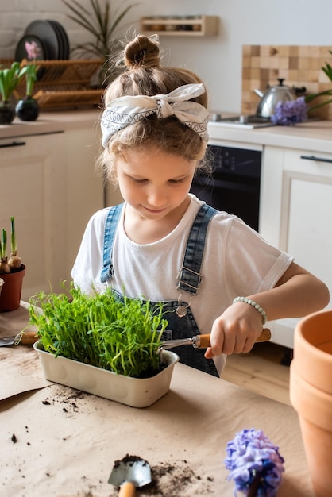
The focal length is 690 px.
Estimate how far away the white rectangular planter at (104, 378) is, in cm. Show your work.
Edge pixels: (34, 348), (178, 358)
Physical size ≈ 21.8 cm
Apparent size = √((178 - 34)² + (358 - 348)²) = 144 px
Distance from the camera = focal length × physical size / apparent size = 690 × 21.8 / 144 = 104.5 cm
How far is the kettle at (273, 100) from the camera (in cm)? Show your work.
Edge pixels: (256, 114), (295, 95)
Physical size ≈ 20.1 cm
Apparent size = √((295 - 256)² + (114 - 95)²) = 43 px
Distance from the camera = focal length × physical size / apparent size = 690 × 20.1 / 43 = 322.5 cm
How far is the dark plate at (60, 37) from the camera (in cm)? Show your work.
Edge pixels: (55, 21), (66, 59)
Physical size ≈ 21.0 cm
Apparent size = √((66 - 55)² + (59 - 21)²) = 40 px
Distance from the camera = focal length × physical size / apparent size = 690 × 21.0 / 40 = 362.2 cm
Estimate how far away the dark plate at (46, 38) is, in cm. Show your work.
Edge pixels: (47, 20), (47, 59)
Physical size ≈ 20.5 cm
Apparent size = 59 - 20 = 39 px
Distance from the camera = focal length × physical size / apparent size = 690 × 20.5 / 39 = 362.7 cm
